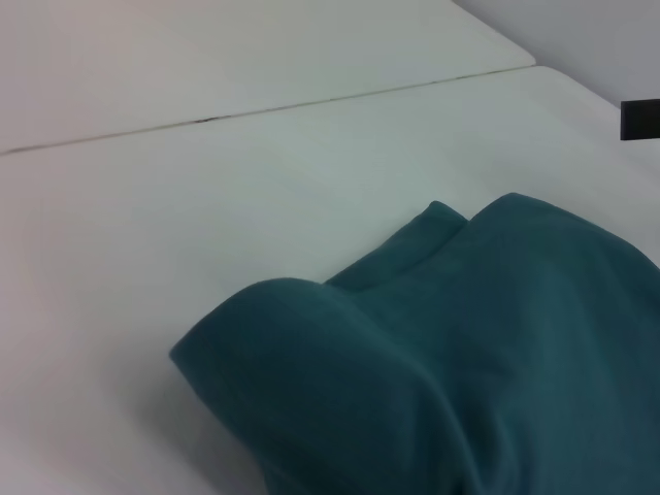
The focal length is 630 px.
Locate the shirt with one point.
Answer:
[433,362]

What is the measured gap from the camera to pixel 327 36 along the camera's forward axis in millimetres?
544

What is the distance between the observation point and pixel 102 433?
0.211 meters

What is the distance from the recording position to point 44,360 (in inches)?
8.84

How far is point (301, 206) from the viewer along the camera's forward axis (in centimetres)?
34.5

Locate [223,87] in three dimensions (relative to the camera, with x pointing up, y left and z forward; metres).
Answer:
(0.109, 0.066, 0.416)

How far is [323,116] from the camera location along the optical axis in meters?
0.433

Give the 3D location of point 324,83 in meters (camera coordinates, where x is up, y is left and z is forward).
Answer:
(0.127, -0.001, 0.471)

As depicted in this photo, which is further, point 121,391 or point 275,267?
point 275,267

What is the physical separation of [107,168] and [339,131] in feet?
0.546

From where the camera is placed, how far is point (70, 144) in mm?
319

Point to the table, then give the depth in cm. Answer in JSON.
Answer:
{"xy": [156, 206], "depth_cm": 30.5}

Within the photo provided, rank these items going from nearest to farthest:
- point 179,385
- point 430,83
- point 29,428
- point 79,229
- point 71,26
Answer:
point 29,428, point 179,385, point 79,229, point 71,26, point 430,83

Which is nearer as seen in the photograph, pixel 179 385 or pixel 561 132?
pixel 179 385

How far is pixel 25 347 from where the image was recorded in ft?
0.741

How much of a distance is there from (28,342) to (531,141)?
42.4 centimetres

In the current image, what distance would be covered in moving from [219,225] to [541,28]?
551 millimetres

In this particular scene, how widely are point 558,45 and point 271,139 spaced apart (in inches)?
18.07

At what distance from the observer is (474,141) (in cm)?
48.5
